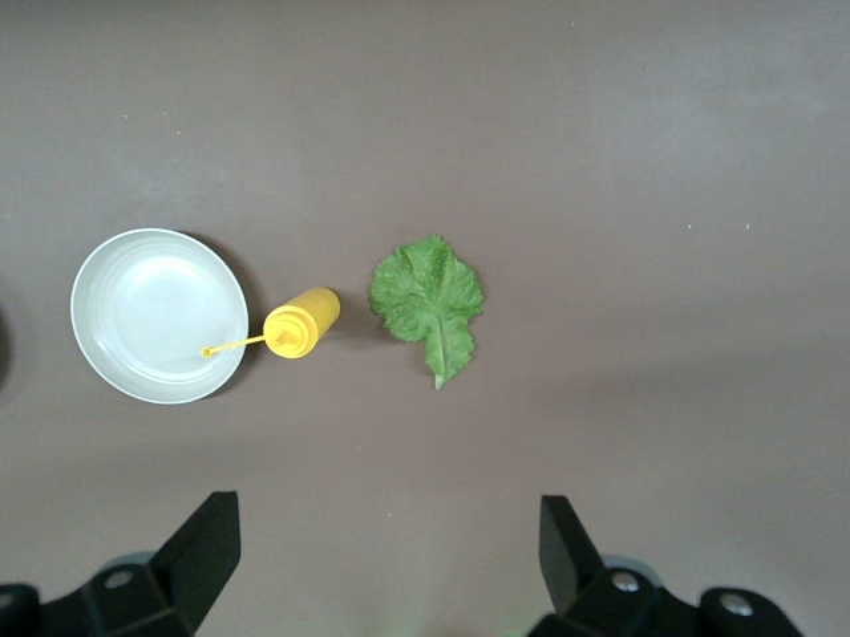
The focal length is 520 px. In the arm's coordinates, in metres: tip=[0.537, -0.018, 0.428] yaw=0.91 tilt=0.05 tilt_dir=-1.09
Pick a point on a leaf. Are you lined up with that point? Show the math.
Leaf: pixel (426, 295)
Going straight down, the gripper lands at: (421, 317)
Offset right in the image ≈ 0.006 m
Offset up in the image ≈ 0.024 m
Image right, in the arm's axes = (cos(yaw), sin(yaw)) = (cos(0.91), sin(0.91)) = (0.614, 0.790)
Image up, in the arm's axes = (-sin(yaw), cos(yaw)) = (-0.790, 0.614)
Move = offset right × image right + offset up × image up = 0.006 × (0.614, 0.790) + 0.024 × (-0.790, 0.614) = (-0.015, 0.019) m
New position = tip + move = (0.537, -0.018) + (-0.015, 0.019) = (0.522, 0.001) m
Length of the move = √((-0.015)² + 0.019²) = 0.024 m
Lined up (within 0.02 m)? 0.024 ≥ 0.02, so no
